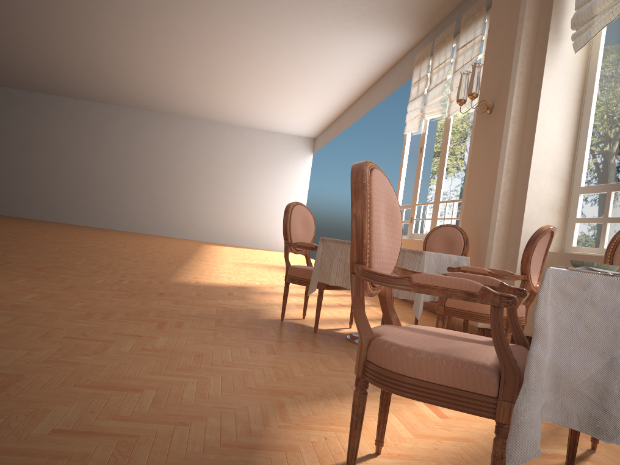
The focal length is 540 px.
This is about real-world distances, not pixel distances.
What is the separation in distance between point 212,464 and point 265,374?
1.02 m

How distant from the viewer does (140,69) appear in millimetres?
12772

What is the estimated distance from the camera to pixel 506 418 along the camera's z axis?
1237 mm

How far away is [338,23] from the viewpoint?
844cm

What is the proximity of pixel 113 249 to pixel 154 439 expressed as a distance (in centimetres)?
787

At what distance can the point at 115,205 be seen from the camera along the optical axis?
17.6 metres

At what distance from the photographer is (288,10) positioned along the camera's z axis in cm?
822

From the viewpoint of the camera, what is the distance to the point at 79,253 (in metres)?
7.49

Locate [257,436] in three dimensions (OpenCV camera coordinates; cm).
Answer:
(-17, 67, 177)

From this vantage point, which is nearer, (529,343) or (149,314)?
(149,314)

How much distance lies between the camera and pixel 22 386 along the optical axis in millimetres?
1939

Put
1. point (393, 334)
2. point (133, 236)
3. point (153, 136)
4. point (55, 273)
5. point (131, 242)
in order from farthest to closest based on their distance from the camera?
1. point (153, 136)
2. point (133, 236)
3. point (131, 242)
4. point (55, 273)
5. point (393, 334)

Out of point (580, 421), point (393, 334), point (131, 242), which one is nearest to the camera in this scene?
point (580, 421)

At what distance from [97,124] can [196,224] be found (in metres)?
4.48

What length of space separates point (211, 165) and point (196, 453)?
17032 millimetres

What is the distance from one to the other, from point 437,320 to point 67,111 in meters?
17.0

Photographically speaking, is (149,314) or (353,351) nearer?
(353,351)

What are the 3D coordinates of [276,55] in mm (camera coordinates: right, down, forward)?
(-637, -3381, 10399)

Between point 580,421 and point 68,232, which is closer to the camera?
point 580,421

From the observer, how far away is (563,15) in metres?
4.15

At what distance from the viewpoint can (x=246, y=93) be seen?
13659mm

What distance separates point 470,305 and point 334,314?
186 centimetres

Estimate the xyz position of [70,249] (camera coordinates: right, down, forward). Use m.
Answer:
(-3.49, 0.25, 7.88)
